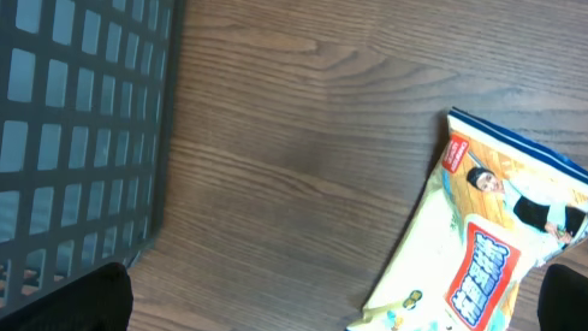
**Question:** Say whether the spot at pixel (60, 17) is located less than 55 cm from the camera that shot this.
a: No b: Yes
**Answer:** b

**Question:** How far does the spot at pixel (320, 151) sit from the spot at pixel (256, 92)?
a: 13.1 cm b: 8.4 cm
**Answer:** b

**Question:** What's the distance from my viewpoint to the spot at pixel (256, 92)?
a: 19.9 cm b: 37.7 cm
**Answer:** b

